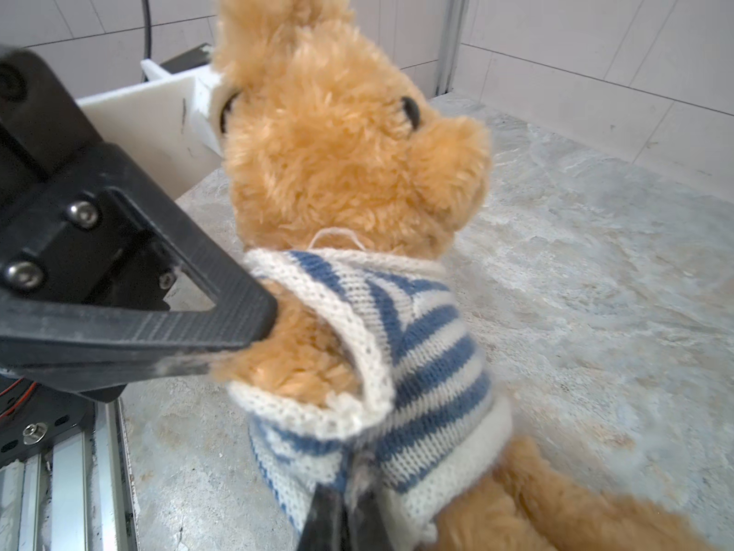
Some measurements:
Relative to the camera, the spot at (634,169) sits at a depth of 50.1 cm.
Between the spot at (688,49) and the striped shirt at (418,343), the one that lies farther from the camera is the spot at (688,49).
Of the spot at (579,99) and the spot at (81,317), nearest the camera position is the spot at (81,317).
